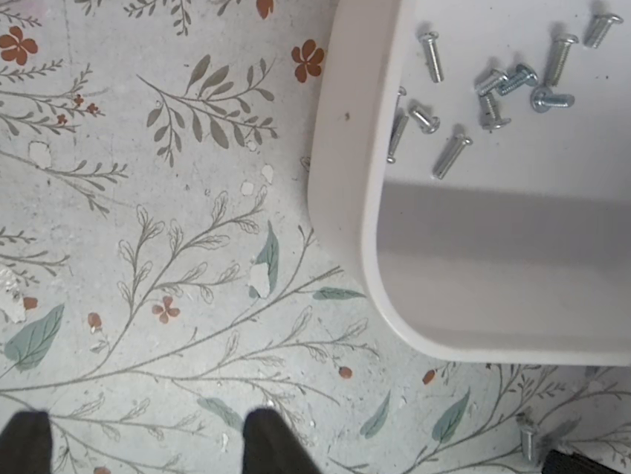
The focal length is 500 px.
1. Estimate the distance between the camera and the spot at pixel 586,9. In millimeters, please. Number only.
281
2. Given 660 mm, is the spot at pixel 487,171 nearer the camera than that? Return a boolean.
true
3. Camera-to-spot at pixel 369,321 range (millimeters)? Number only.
277
